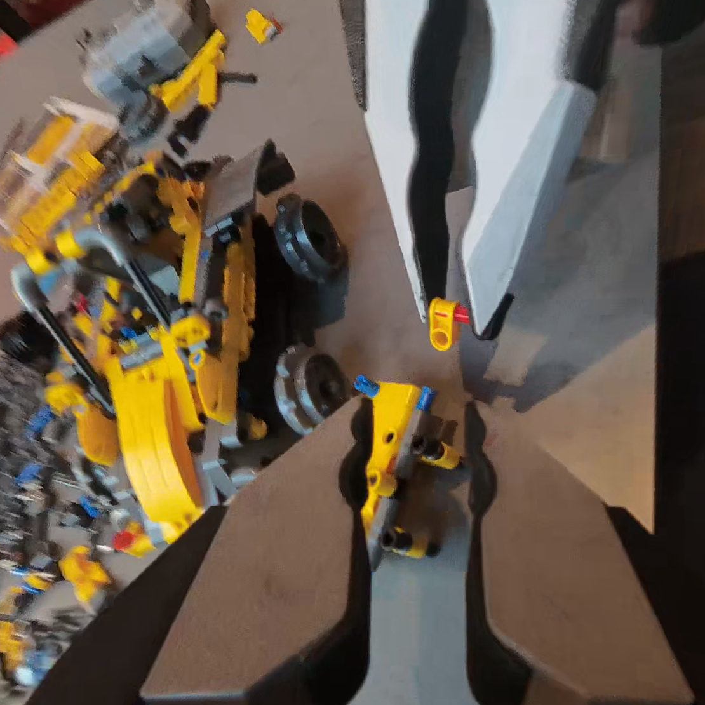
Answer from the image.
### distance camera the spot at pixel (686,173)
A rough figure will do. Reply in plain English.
The depth of the spot at pixel (686,173) is 93cm.

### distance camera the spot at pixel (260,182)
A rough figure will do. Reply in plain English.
The range from the camera to the spot at pixel (260,182) is 25cm.

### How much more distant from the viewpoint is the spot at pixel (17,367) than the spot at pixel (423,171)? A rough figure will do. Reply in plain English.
In this image, the spot at pixel (17,367) is behind the spot at pixel (423,171) by roughly 22cm.

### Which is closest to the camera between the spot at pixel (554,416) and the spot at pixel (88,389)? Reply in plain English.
Between the spot at pixel (554,416) and the spot at pixel (88,389), the one closer to the camera is the spot at pixel (554,416).

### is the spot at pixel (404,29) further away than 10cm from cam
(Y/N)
Y.

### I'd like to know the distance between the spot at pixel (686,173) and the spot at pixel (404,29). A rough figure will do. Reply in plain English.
The Euclidean distance from the spot at pixel (686,173) to the spot at pixel (404,29) measures 101cm.

